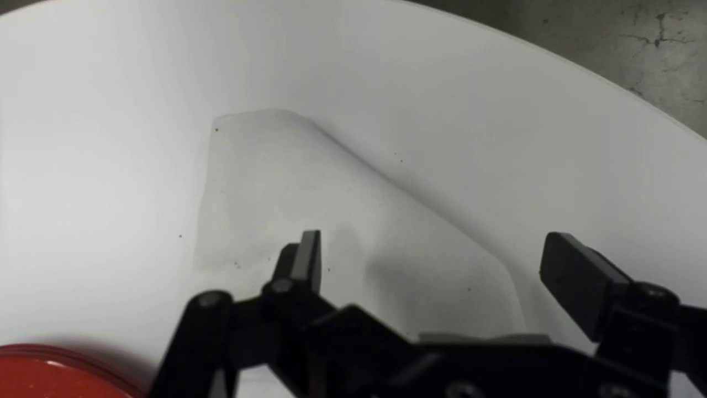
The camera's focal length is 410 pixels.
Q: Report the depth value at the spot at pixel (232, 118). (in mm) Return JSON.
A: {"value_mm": 237}
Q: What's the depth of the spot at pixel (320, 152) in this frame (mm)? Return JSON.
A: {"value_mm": 227}
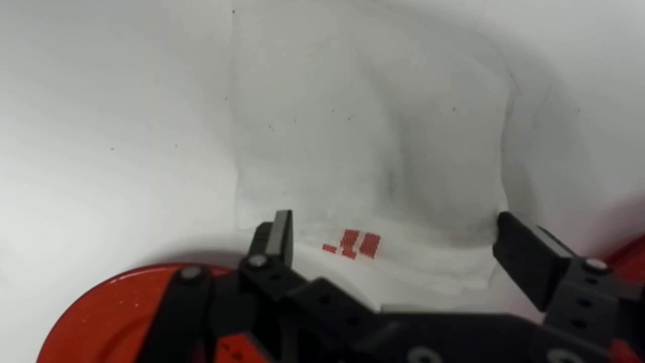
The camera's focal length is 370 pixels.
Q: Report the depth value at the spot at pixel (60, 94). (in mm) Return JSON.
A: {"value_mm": 270}
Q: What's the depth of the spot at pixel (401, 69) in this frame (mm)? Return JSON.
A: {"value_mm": 238}
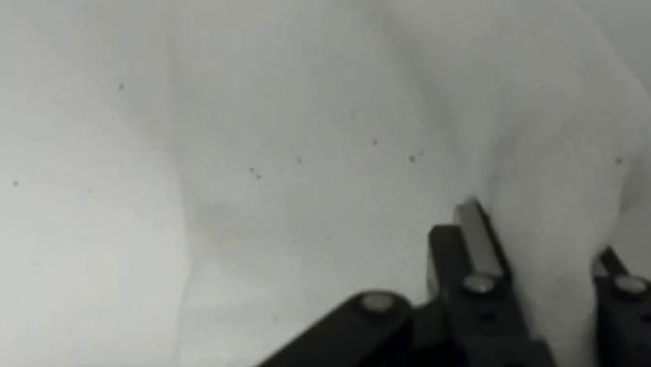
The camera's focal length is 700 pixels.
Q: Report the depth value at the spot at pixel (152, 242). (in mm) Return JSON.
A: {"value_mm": 242}
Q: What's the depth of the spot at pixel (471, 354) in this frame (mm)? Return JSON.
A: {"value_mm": 100}
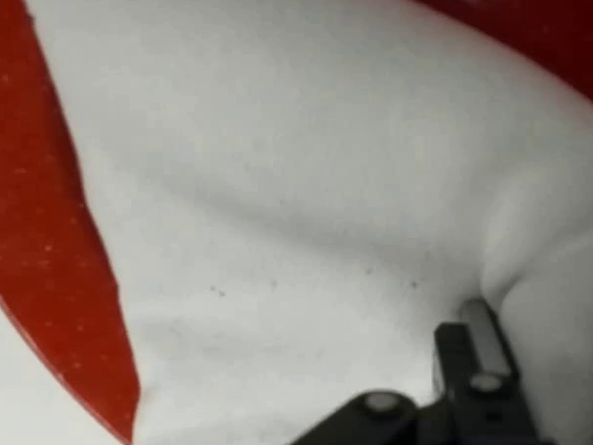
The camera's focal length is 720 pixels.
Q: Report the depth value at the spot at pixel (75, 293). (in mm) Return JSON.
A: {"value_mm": 210}
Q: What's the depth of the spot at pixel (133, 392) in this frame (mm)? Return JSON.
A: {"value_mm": 216}
